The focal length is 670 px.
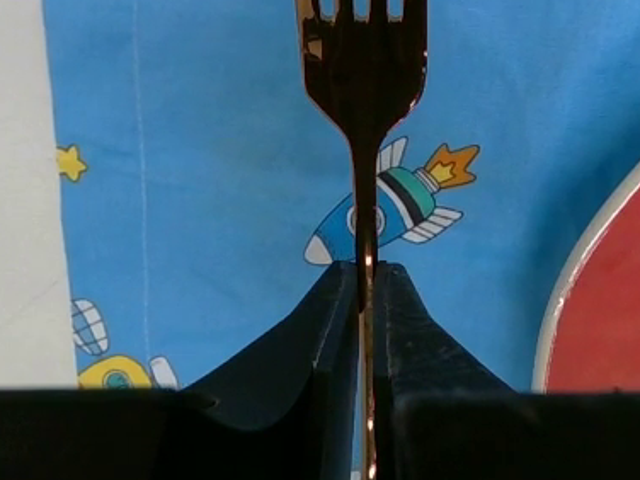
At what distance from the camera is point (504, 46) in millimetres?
154

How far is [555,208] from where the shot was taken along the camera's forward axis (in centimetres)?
16.3

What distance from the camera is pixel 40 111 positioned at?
0.214 metres

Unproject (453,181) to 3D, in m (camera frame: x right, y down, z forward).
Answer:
(0.035, -0.015, 0.171)

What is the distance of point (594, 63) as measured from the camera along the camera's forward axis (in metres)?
0.147

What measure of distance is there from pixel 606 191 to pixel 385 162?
57 millimetres

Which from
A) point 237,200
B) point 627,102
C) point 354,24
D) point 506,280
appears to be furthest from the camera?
point 237,200

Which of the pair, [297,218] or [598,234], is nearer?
[598,234]

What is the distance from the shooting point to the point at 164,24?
0.613ft

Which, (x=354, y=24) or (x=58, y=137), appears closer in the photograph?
(x=354, y=24)

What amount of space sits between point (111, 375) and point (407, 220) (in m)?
0.128

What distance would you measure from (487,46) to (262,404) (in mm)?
114

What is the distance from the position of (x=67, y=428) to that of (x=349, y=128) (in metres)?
0.104

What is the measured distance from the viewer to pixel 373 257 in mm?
147

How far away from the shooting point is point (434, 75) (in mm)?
163

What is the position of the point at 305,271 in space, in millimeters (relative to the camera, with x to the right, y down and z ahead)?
(-4, 9, 199)

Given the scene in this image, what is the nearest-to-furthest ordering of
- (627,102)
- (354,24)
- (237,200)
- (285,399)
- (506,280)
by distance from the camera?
(285,399) → (354,24) → (627,102) → (506,280) → (237,200)

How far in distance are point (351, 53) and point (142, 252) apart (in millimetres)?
119

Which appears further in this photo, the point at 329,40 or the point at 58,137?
the point at 58,137

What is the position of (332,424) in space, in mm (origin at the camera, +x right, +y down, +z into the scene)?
(2, 25, 91)

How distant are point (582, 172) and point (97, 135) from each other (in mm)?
143

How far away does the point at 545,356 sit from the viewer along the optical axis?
0.503 feet

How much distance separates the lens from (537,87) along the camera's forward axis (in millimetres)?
154
